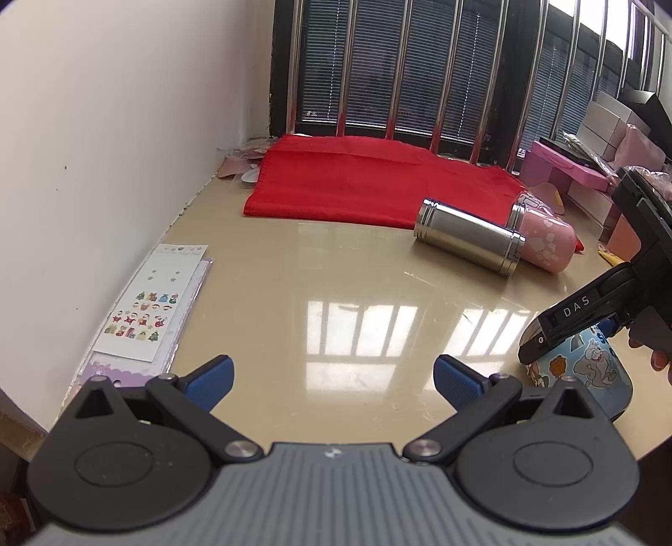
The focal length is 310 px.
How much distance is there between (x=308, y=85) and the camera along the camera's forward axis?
0.766 meters

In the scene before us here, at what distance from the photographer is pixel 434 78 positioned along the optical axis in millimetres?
716

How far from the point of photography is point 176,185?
17.18 inches

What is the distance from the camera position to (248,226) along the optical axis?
443mm

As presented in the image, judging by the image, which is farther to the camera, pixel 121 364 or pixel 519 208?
pixel 519 208

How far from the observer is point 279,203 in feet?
1.578

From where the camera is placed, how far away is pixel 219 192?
531 millimetres

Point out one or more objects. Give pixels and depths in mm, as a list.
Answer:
- red cloth [370, 181]: 548 mm
- beige table [336, 294]: 343 mm
- steel cup [466, 235]: 391 mm
- pink cup [546, 240]: 383 mm
- sticker sheet [151, 303]: 297 mm

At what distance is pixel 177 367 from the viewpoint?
0.815ft

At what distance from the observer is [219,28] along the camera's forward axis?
1.439 feet

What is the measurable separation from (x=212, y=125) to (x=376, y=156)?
341 millimetres

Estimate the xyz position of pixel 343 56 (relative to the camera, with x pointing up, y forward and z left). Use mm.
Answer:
(560, 640, -20)

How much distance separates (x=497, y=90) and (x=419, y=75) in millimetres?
269

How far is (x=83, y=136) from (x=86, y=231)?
9.4cm

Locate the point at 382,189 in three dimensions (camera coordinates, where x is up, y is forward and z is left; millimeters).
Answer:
(162, 538, -83)

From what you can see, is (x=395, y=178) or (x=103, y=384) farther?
(x=395, y=178)

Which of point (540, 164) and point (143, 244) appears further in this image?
point (540, 164)

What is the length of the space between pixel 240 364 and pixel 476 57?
1.007 meters
